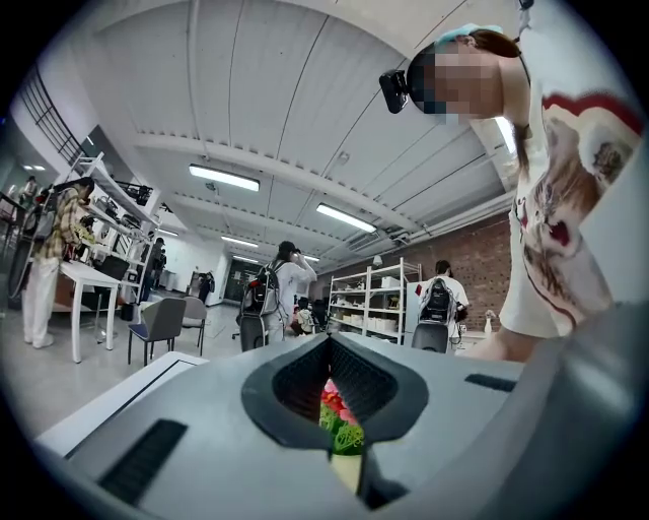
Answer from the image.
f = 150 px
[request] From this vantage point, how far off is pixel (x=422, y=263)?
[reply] approximately 3.06m
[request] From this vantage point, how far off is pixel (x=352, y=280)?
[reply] approximately 4.73m
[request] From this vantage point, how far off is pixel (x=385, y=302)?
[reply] approximately 3.51m
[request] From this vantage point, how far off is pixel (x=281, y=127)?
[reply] approximately 1.55m
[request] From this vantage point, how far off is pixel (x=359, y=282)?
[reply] approximately 4.33m
